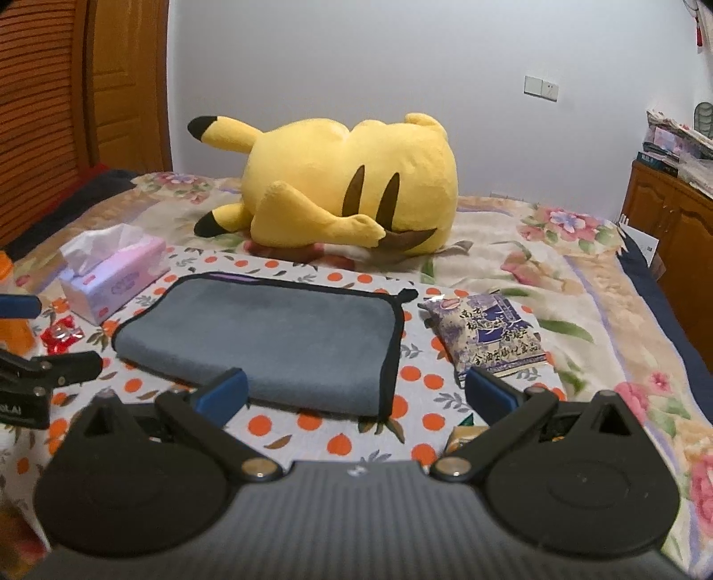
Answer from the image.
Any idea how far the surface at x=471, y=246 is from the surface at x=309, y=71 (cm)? 127.8 cm
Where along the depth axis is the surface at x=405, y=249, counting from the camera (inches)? 20.3 in
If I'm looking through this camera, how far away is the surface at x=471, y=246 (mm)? 587 mm
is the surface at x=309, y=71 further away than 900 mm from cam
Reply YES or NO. YES
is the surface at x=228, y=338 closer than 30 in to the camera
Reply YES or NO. YES
